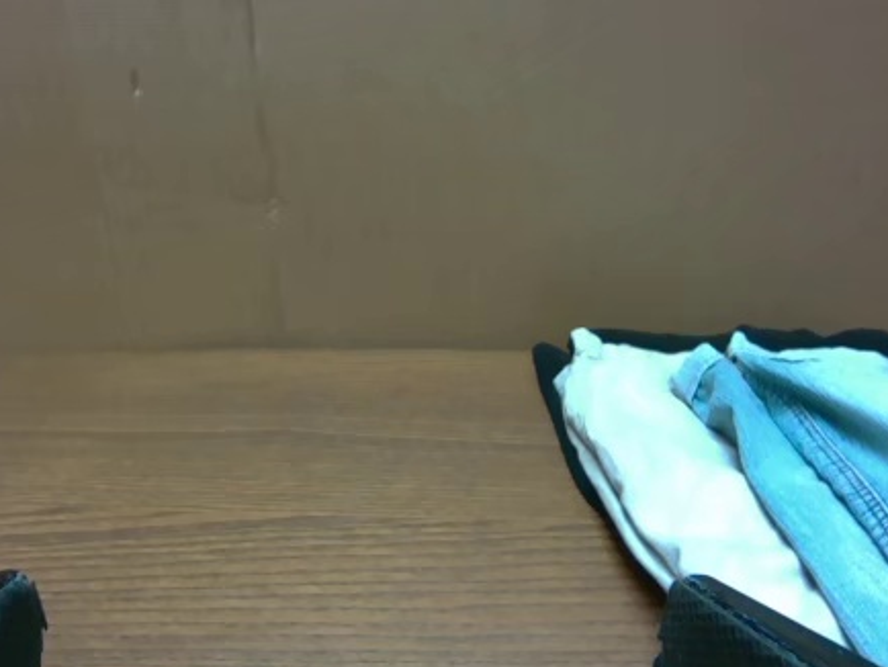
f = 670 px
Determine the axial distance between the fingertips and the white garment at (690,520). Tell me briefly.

Estimated 19.7 cm.

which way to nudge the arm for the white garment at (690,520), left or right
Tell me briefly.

right

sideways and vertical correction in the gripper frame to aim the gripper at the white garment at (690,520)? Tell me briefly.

It's 16.8 cm to the right and 13.6 cm down.

